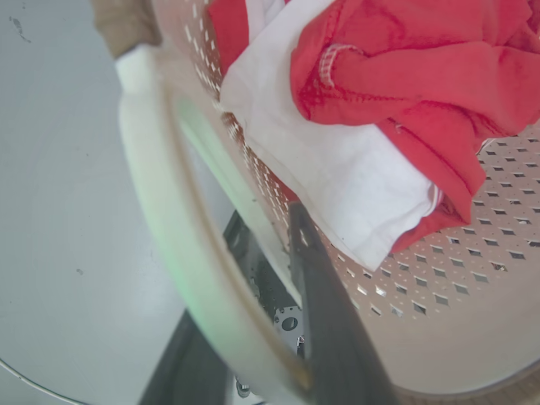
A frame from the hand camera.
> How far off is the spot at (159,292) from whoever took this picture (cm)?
52.6 cm
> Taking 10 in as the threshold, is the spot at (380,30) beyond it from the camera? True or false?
False
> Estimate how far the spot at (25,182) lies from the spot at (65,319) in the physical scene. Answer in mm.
258 mm
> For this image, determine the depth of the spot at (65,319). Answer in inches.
20.2 in
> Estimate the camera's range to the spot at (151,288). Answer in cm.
52.1 cm
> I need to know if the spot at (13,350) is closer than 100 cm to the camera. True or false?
True
